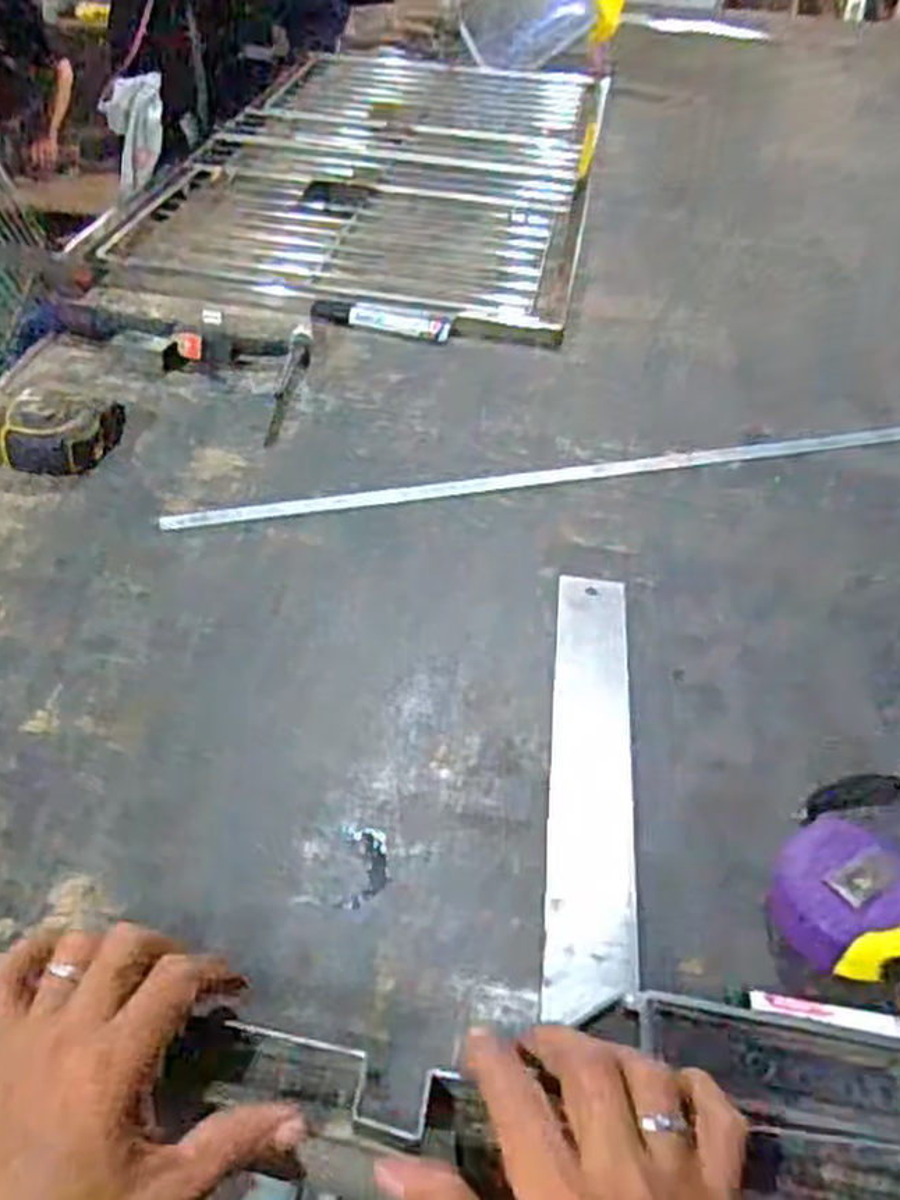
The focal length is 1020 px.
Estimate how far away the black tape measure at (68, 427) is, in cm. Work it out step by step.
Edge pixels: (0, 432), (124, 432)
Physical span ≈ 9.8 cm
Apparent span = 124 - 0 = 124 px
Distance from the camera = focal length · physical span / apparent span = 1020 · 9.8 / 124 = 80.6 cm
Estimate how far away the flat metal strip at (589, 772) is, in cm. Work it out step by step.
Edge pixels: (591, 578), (589, 1016)
Physical span ≈ 24.5 cm
Apparent span = √((591 - 589)² + (1016 - 578)²) = 438 px
Distance from the camera = focal length · physical span / apparent span = 1020 · 24.5 / 438 = 57.1 cm
